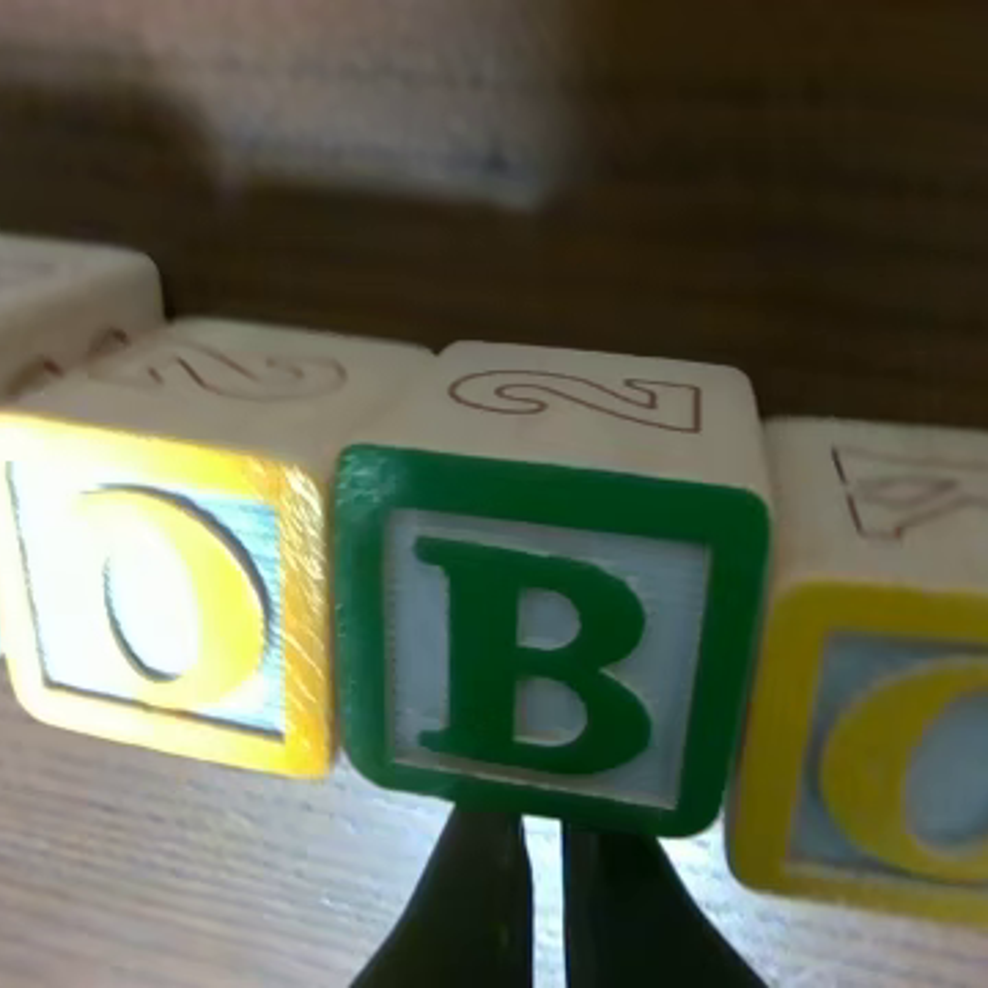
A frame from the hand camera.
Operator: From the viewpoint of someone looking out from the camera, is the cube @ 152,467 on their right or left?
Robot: Left.
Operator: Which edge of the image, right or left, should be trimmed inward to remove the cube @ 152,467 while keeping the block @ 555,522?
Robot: Left.
